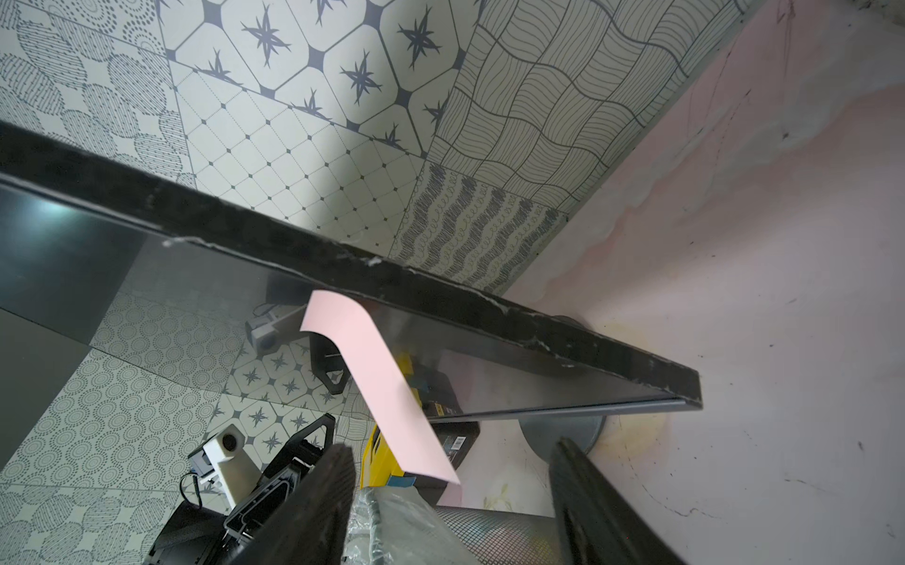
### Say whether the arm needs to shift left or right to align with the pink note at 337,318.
My answer: left.

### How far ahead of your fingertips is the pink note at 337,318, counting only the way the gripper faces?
The pink note at 337,318 is 30 millimetres ahead.

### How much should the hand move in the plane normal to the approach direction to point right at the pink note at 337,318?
Move 40 millimetres to the left and 26 millimetres up.

